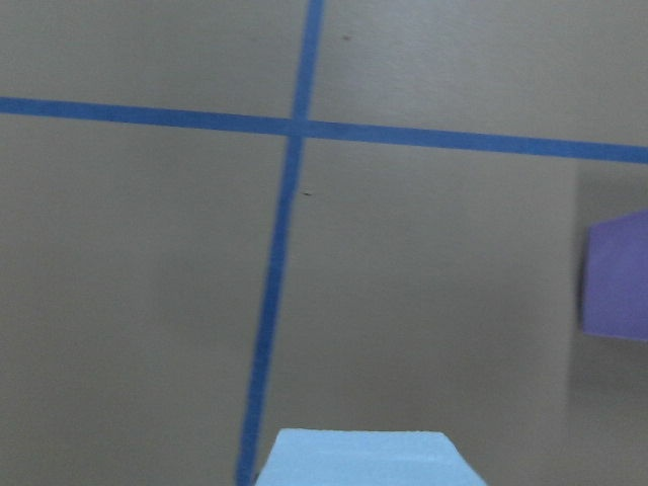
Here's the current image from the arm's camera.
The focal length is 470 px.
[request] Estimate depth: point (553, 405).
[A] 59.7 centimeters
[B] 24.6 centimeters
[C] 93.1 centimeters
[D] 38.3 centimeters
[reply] B
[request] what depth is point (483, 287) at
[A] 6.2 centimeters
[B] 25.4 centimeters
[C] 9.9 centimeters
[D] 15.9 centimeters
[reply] B
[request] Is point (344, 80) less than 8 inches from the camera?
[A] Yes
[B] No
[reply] B
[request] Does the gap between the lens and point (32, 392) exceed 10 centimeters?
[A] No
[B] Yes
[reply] B
